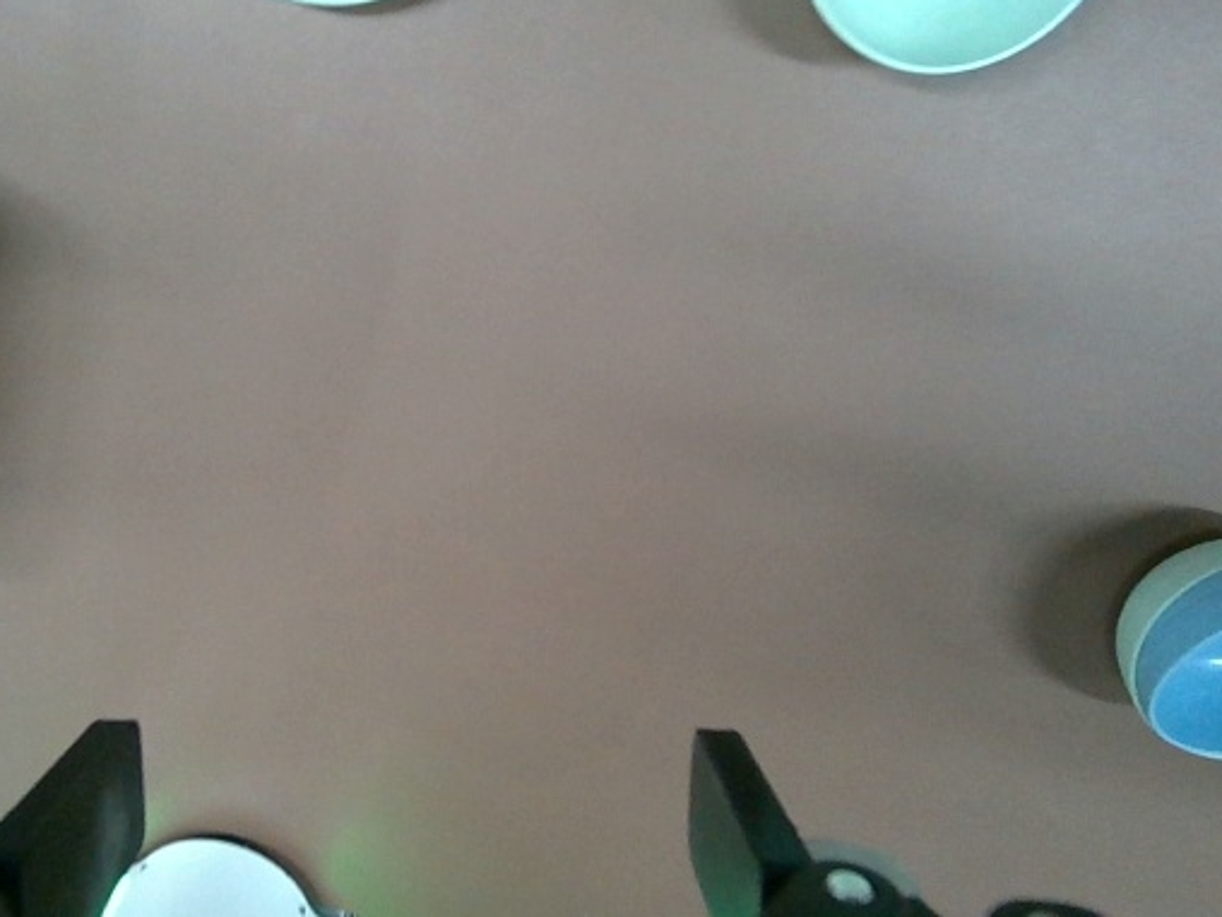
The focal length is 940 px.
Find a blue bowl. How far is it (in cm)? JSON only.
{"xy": [1177, 631], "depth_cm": 49.4}
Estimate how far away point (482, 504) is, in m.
0.577
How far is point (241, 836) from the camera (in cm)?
69.7
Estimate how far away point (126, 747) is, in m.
0.146
